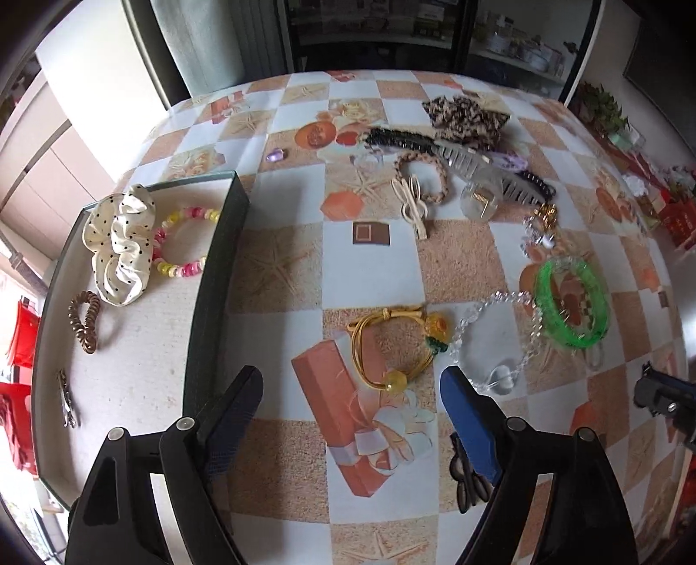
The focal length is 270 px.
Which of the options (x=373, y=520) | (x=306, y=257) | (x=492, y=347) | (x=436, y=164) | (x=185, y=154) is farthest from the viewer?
(x=185, y=154)

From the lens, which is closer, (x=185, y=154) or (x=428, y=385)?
(x=428, y=385)

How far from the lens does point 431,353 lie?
15.1 centimetres

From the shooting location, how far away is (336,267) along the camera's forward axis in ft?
0.57

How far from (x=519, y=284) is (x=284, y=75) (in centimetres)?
43.7

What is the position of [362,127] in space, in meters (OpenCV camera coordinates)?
(0.011, -0.172, 0.234)

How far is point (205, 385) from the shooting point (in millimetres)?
134

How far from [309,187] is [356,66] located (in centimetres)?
35.8

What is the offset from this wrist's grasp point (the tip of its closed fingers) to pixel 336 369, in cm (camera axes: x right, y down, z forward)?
(-0.8, 0.7, 2.0)

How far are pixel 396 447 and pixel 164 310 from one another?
17.8 cm

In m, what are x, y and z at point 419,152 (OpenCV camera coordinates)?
(0.061, -0.129, 0.209)

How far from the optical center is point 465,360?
149 millimetres

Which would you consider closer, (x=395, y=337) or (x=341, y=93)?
(x=395, y=337)

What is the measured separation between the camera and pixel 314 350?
0.15m

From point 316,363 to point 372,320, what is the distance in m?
0.04

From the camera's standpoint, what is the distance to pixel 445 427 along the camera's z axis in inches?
5.32

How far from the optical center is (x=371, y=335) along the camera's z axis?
157 millimetres

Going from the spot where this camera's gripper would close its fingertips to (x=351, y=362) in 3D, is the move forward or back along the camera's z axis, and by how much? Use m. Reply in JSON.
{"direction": "forward", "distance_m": 0.021}

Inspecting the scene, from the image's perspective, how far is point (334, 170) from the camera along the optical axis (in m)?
0.21

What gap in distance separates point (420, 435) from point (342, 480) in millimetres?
52

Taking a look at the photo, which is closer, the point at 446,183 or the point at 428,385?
the point at 428,385

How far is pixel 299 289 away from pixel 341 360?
5.2cm

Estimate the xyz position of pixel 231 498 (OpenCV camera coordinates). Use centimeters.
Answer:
(-7.4, 12.5, 11.9)

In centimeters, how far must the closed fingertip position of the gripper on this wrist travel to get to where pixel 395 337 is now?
3.9

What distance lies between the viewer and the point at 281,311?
0.538 feet

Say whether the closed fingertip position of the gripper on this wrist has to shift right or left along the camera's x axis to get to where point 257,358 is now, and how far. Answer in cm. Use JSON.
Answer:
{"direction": "left", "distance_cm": 5.6}

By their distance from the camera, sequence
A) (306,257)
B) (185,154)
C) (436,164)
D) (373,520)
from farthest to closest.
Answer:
(185,154)
(436,164)
(306,257)
(373,520)
